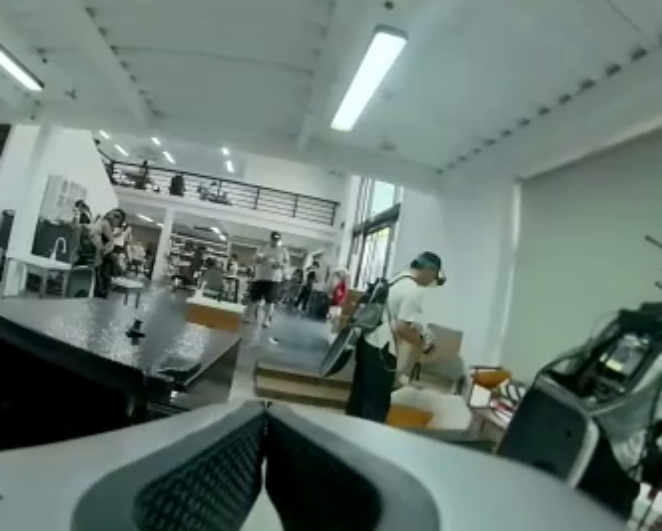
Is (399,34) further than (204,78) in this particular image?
No

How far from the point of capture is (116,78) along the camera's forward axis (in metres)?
2.124

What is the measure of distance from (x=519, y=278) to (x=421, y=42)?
225.2 centimetres

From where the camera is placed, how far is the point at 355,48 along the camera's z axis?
1.905 meters

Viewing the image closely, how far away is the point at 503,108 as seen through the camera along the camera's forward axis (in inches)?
92.61

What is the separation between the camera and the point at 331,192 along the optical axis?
5.072 meters

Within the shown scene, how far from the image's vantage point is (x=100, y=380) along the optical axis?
27.7 cm

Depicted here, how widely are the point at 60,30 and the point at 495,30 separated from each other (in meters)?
3.339

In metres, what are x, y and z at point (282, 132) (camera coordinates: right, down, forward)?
(-0.537, -1.567, 3.344)

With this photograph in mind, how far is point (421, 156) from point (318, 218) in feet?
6.763

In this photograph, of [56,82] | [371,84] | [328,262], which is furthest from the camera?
[328,262]

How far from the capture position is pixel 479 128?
2.743 m

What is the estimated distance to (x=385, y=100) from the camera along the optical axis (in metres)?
2.536

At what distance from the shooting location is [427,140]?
3.145 meters

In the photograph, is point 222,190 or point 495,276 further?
point 222,190

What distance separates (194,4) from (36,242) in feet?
11.427

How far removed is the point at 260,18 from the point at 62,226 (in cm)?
325.8

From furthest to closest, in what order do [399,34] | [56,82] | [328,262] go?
[328,262] > [56,82] > [399,34]

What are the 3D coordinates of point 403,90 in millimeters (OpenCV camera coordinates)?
(656, -1451, 2361)

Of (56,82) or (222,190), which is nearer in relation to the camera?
(56,82)

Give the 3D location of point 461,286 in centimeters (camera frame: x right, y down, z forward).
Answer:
(145.3, 23.2, 333.5)

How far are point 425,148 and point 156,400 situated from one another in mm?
3638

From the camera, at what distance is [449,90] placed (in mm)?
2270
